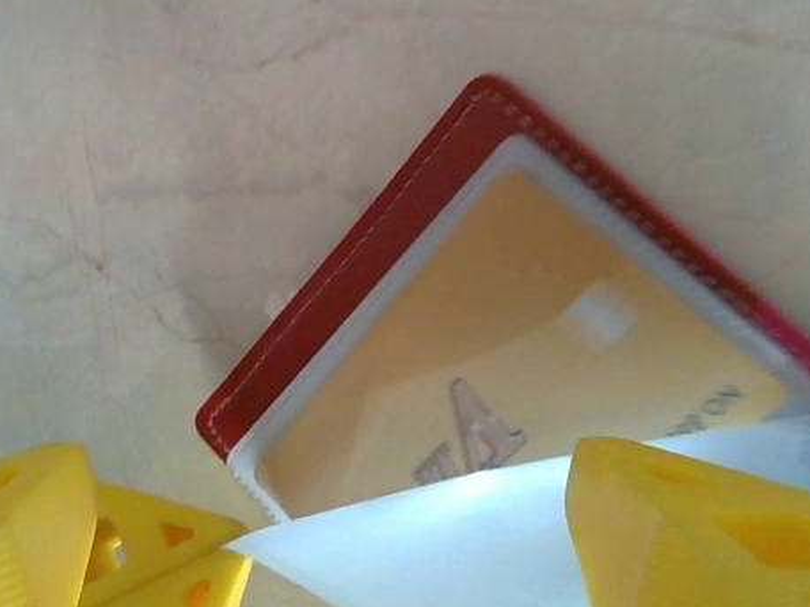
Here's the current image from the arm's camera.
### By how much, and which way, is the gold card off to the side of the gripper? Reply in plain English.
Estimate: 3.8cm to the right.

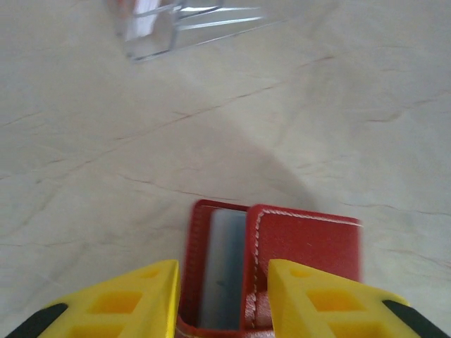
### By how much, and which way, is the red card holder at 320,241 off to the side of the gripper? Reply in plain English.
Estimate: 3.8cm to the right.

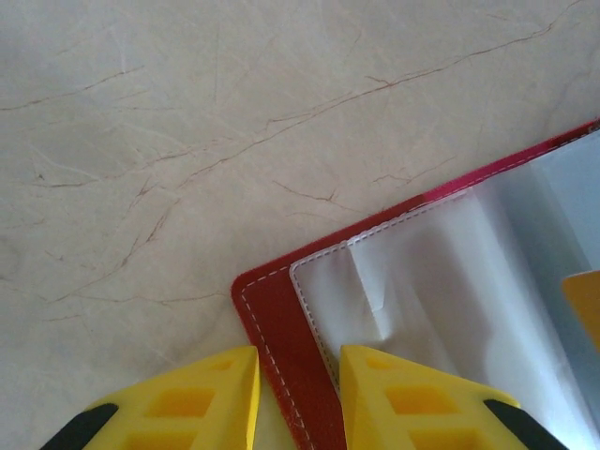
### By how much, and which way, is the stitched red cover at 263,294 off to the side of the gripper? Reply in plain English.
Estimate: 0.9cm to the left.

